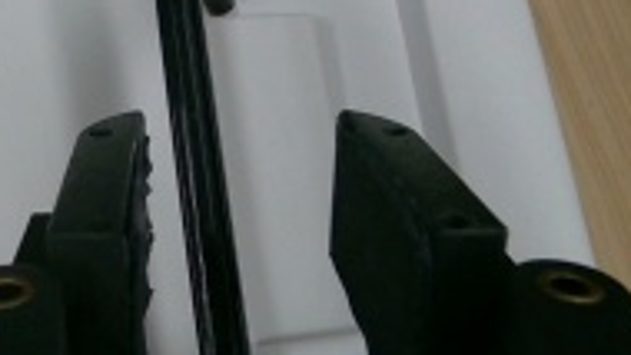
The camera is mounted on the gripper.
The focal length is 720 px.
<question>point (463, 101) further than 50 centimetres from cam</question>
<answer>No</answer>
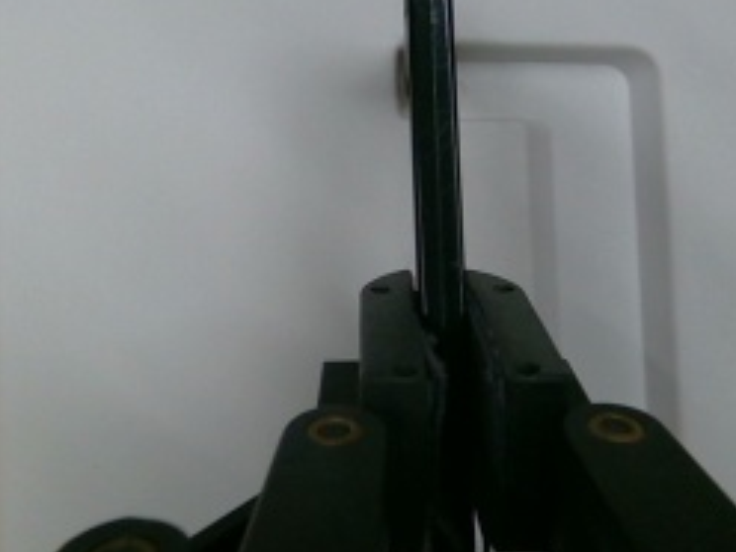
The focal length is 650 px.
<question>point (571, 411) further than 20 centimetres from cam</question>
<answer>No</answer>
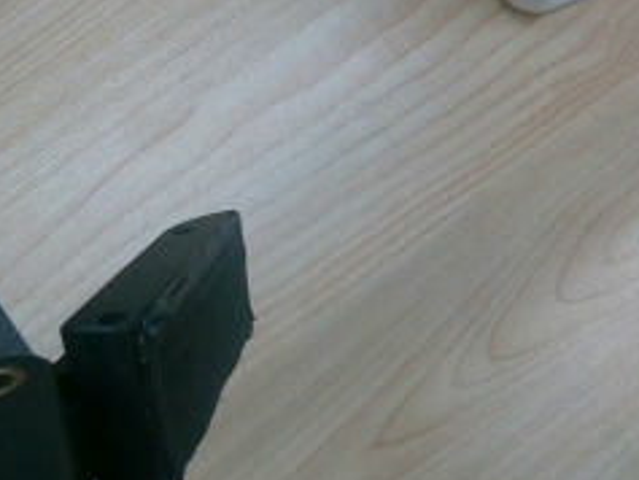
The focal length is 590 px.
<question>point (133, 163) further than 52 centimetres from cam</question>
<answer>No</answer>
